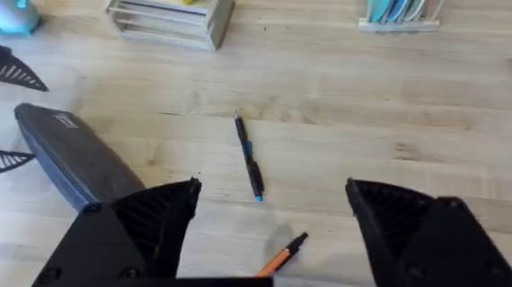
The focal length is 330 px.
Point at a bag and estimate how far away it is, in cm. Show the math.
Location: (77, 157)
Endpoints: (48, 176), (94, 133)
Span in the image = sqrt((94 - 48)**2 + (176 - 133)**2) = 63 px
Actual span ~ 8.7 cm
Distance = focal length * actual span / span in the image = 330 * 8.7 / 63 = 45.6 cm
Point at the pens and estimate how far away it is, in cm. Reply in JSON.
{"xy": [247, 161], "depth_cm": 49.7}
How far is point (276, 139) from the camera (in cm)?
51.1
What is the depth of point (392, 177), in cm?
47.7
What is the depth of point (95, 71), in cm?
57.5
